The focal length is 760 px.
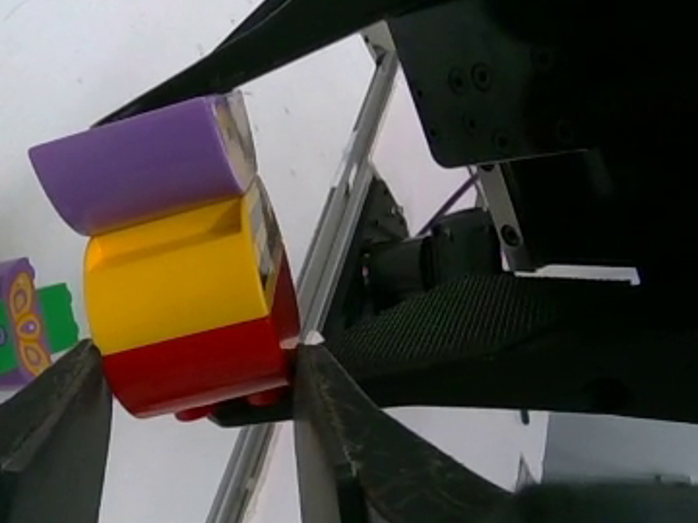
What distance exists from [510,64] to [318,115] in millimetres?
515

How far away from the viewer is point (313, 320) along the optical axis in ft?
1.988

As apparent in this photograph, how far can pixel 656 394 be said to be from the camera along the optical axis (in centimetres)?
13.8

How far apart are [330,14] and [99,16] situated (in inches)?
14.01

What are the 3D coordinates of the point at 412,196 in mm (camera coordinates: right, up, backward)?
(63, 68, -817)

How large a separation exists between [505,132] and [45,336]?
24.7 cm

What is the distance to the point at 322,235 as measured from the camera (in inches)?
25.40

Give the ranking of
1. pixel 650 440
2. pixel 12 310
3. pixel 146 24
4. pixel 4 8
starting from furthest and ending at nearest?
pixel 650 440
pixel 146 24
pixel 4 8
pixel 12 310

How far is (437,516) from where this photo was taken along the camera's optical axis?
0.069 metres

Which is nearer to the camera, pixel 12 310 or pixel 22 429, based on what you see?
pixel 22 429

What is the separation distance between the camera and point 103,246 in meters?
0.134

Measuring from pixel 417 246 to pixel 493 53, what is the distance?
19.53 inches

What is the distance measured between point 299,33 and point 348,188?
0.564 meters

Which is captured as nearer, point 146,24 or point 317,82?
point 146,24

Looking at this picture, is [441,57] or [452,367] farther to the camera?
[441,57]

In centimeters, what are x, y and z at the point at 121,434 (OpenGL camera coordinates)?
(-12.7, -9.7, -41.2)

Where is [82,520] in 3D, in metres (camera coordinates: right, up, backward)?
(-0.042, -0.041, -0.114)

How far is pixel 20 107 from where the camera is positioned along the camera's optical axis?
0.377 meters

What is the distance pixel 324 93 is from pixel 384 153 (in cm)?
11.1

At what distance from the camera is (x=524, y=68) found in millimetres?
159

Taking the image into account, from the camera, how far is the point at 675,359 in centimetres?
13.4

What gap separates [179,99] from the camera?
140 millimetres

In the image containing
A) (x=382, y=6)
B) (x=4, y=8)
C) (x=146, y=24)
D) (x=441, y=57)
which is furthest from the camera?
(x=146, y=24)
